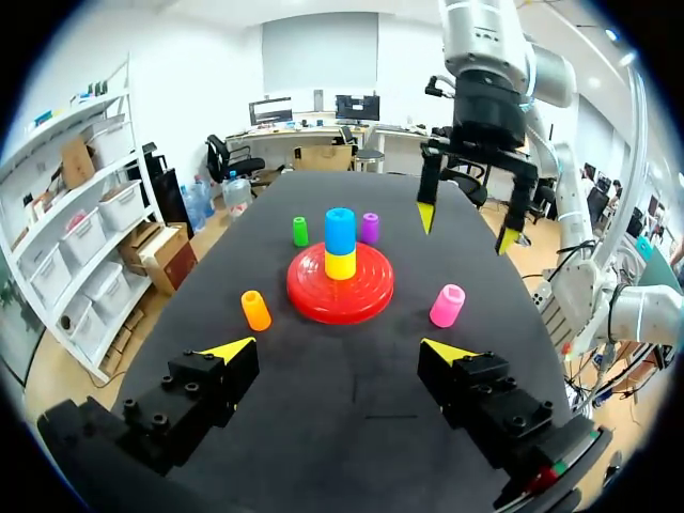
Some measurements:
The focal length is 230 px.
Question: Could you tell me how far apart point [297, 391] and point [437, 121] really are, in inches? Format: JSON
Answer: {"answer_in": 125.7}

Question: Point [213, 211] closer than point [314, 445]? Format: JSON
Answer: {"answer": false}

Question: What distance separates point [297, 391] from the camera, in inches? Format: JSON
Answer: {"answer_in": 8.9}

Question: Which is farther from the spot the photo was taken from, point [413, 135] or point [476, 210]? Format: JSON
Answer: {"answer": "point [413, 135]"}

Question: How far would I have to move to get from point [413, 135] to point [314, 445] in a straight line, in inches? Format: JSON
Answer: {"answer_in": 103.5}

